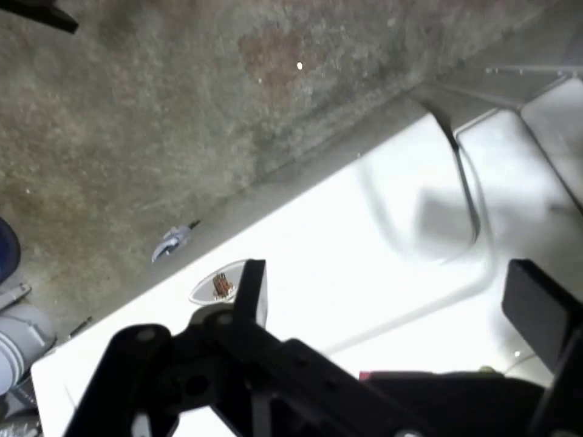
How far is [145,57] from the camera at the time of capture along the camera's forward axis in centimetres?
131.6

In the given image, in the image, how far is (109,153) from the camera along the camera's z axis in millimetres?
1450

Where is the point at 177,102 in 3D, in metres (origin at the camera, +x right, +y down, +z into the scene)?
(-0.339, -0.346, 1.343)

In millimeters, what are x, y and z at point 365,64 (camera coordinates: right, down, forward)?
(200, -414, 1194)

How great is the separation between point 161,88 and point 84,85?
0.838 ft

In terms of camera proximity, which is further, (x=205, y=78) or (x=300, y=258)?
(x=205, y=78)

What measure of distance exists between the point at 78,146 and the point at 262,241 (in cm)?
122.0

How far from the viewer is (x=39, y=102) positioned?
1.439 meters

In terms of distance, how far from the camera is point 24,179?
61.19 inches

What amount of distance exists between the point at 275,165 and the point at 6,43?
0.903m

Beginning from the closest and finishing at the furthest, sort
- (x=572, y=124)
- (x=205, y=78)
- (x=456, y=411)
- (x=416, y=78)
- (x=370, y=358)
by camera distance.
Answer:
(x=456, y=411) → (x=572, y=124) → (x=370, y=358) → (x=416, y=78) → (x=205, y=78)

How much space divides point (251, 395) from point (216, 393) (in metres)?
0.022

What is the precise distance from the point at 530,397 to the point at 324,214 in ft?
1.168

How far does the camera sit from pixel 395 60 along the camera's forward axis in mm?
1175

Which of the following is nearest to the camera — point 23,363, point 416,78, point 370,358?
point 370,358

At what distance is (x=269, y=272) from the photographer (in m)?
0.466

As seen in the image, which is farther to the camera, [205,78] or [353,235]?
[205,78]

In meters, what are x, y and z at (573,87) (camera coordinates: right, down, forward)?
(0.248, -0.115, 0.387)

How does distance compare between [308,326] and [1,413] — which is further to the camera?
[1,413]

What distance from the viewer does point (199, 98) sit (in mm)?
1322

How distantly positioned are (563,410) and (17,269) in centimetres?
194.6

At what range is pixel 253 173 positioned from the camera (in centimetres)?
136.7

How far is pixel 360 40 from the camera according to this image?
1.178m
